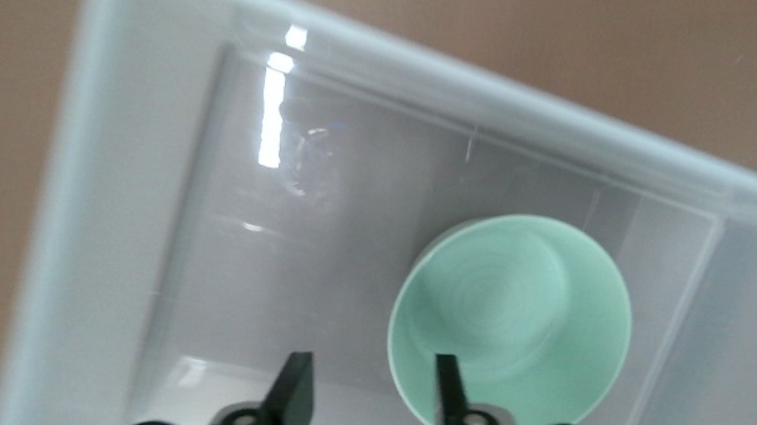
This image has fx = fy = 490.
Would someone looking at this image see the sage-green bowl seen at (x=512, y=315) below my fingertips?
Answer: No.
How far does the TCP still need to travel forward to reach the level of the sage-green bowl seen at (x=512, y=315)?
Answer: Approximately 9.9 cm.
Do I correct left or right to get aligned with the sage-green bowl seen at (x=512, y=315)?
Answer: Right.
